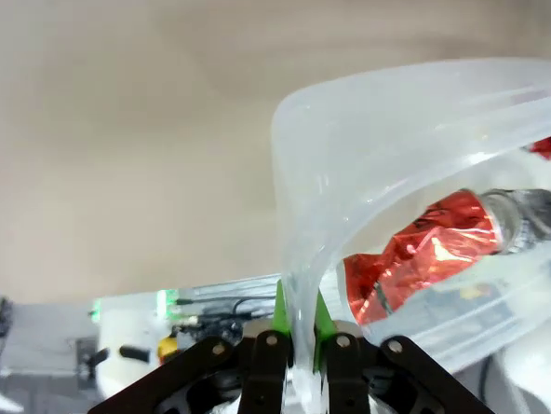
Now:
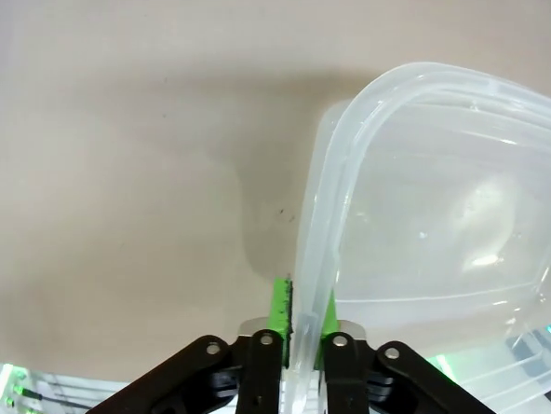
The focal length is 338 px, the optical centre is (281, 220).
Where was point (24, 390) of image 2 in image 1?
[177, 300]
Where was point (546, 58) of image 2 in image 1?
out of view
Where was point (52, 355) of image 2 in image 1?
[265, 265]
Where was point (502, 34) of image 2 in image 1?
[534, 72]
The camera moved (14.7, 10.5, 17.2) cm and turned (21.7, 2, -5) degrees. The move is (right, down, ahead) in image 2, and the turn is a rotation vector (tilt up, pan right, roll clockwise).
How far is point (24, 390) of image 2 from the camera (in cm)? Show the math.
Same point in image 1: (177, 300)
Lens distortion: too large to triangulate
Depth by eye ~ 37.0 cm
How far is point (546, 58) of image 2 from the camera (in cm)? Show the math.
Same point in image 1: out of view, so can't triangulate
Depth by eye ~ 18.7 cm
